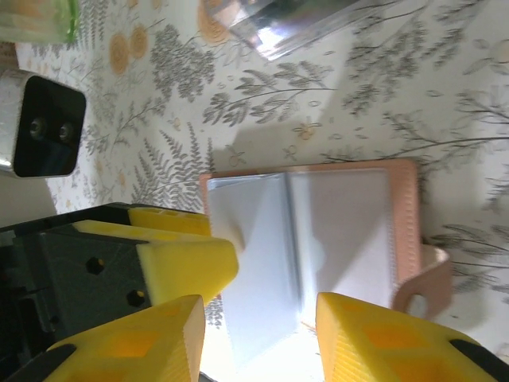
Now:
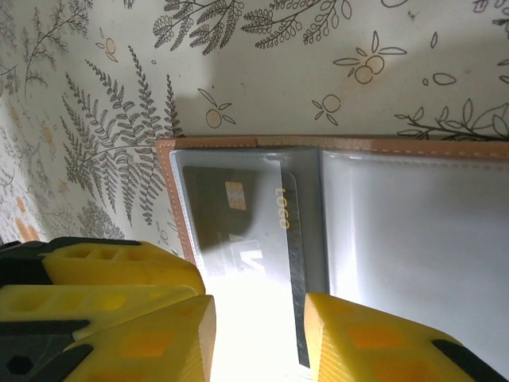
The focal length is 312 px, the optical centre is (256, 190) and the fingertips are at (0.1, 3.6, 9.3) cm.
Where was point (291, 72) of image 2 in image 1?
[273, 135]
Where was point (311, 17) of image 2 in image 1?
[281, 110]
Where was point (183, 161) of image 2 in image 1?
[215, 185]
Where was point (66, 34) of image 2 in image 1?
[149, 115]
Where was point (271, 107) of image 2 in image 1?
[264, 153]
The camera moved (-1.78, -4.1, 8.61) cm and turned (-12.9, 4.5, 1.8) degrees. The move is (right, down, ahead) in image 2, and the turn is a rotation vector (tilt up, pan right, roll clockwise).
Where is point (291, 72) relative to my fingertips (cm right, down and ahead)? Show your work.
Same point in image 1: (273, 135)
Lens distortion: small
With the camera's turn undone = (273, 135) rotated by (12.9, -4.5, -1.8) degrees = (246, 58)
Shift in x = 246 - 291 = -45 px
Pixels from centre = 246 - 256 = -10 px
Depth = (focal length * move right - pixels from centre * move ahead) / shift = (312 * (-1.78) - (-10) * 8.61) / (-45) = (-555.36 - (-86.1)) / (-45) = -469.26 / (-45) = 10.4 cm
Right of the camera = (x - centre x) * depth / focal length = (291 - 256) * 10.4 / 312 = 1.2 cm
Down from the camera = (y - centre y) * depth / focal length = (72 - 190) * 10.4 / 312 = -3.9 cm
From the fingertips = (right, down, depth) - fingertips = (1.2, -3.9, 10.4) - (0.1, 3.6, 9.3) = (1.1, -7.5, 1.1) cm
Between the fingers? no
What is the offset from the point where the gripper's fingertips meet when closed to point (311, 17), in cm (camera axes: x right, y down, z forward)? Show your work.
Same point in image 1: (281, 110)
Lens distortion: small
With the camera's turn undone = (281, 110) rotated by (12.9, -4.5, -1.8) degrees = (254, 29)
Shift in x = 254 - 311 = -57 px
Pixels from centre = 254 - 256 = -2 px
Depth = (focal length * move right - pixels from centre * move ahead) / shift = (312 * (-1.78) - (-2) * 8.61) / (-57) = (-555.36 - (-17.22)) / (-57) = -538.14 / (-57) = 9.4 cm
Right of the camera = (x - centre x) * depth / focal length = (311 - 256) * 9.4 / 312 = 1.7 cm
Down from the camera = (y - centre y) * depth / focal length = (17 - 190) * 9.4 / 312 = -5.2 cm
From the fingertips = (right, down, depth) - fingertips = (1.7, -5.2, 9.4) - (0.1, 3.6, 9.3) = (1.6, -8.8, 0.1) cm
Between the fingers? no
